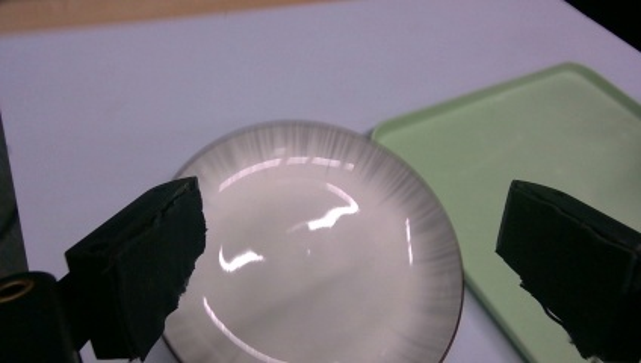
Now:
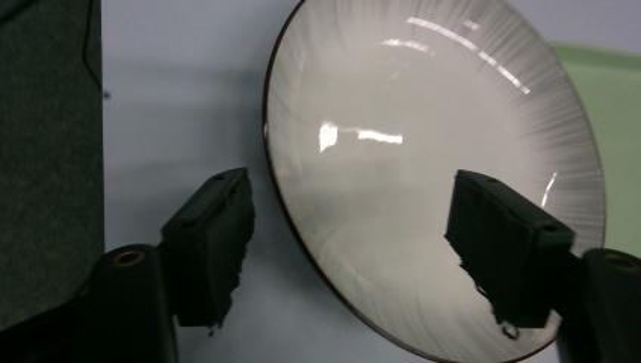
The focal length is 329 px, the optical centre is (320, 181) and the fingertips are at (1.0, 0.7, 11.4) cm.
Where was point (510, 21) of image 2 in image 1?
[329, 134]
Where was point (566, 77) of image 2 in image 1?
[386, 152]
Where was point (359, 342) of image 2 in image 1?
out of view
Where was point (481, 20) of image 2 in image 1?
[310, 142]
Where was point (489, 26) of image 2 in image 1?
[317, 143]
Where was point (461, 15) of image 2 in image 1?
[295, 145]
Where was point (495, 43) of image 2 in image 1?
[328, 150]
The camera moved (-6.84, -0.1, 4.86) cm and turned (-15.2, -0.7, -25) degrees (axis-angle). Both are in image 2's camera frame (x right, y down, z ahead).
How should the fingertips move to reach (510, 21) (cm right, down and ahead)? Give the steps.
Same point in image 1: (329, 134)
Lens distortion: small
With the camera's turn undone = (329, 134) rotated by (15.2, 0.7, 25) degrees = (374, 52)
Shift in x = 374 - 510 = -136 px
Pixels from centre = 374 - 320 = 54 px
Depth = (focal length · move right - pixels from centre · move ahead) / shift = (329 · (-6.84) - 54 · 4.86) / (-136) = (-2250.36 - 262.44) / (-136) = -2512.8 / (-136) = 18.5 cm
Right of the camera ≈ 10.8 cm
Down from the camera ≈ -9.1 cm
Offset = (right, down, depth) - fingertips = (10.8, -9.1, 18.5) - (1.0, 0.7, 11.4) = (9.8, -9.8, 7.1) cm
Between the fingers? no
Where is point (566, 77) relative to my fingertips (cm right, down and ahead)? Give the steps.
Same point in image 1: (386, 152)
Lens distortion: small
With the camera's turn undone = (386, 152) rotated by (15.2, 0.7, 25) degrees = (419, 97)
Shift in x = 419 - 566 = -147 px
Pixels from centre = 419 - 320 = 99 px
Depth = (focal length · move right - pixels from centre · move ahead) / shift = (329 · (-6.84) - 99 · 4.86) / (-147) = (-2250.36 - 481.14) / (-147) = -2731.5 / (-147) = 18.6 cm
Right of the camera = (x - centre x) · depth / focal length = (566 - 320) · 18.6 / 329 = 13.9 cm
Down from the camera = (y - centre y) · depth / focal length = (77 - 181) · 18.6 / 329 = -5.9 cm
Offset = (right, down, depth) - fingertips = (13.9, -5.9, 18.6) - (1.0, 0.7, 11.4) = (12.9, -6.6, 7.2) cm
Between the fingers? no
